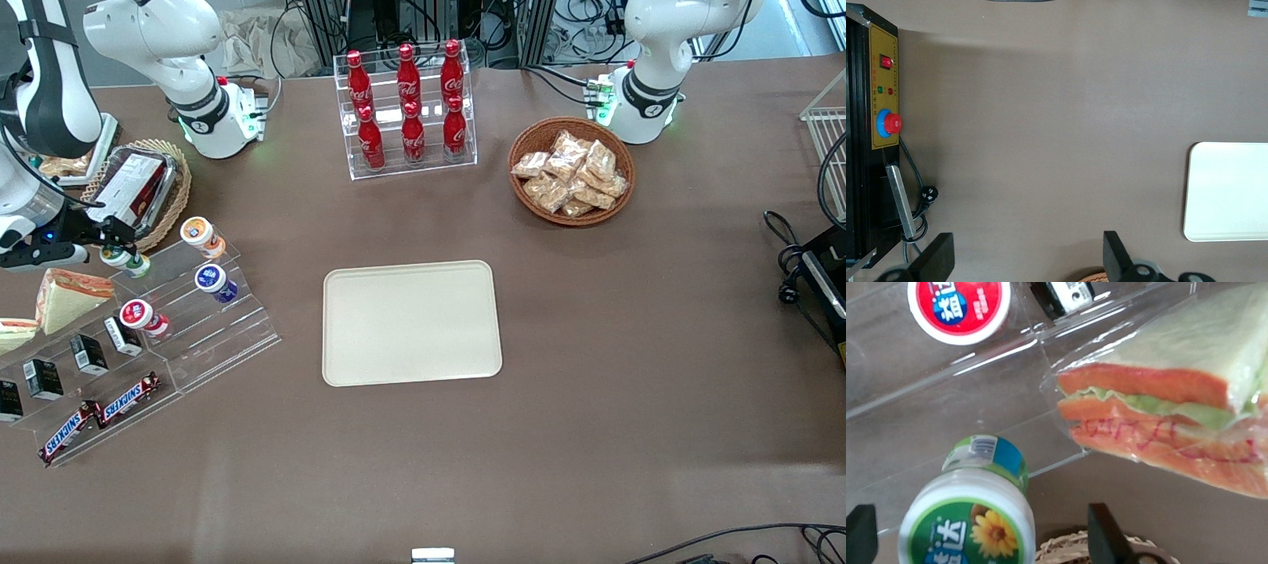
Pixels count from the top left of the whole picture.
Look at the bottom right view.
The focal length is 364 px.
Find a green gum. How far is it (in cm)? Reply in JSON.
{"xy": [965, 542], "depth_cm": 14.1}
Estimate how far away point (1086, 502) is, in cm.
37.3
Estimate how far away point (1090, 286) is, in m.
0.217
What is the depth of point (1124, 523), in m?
0.375
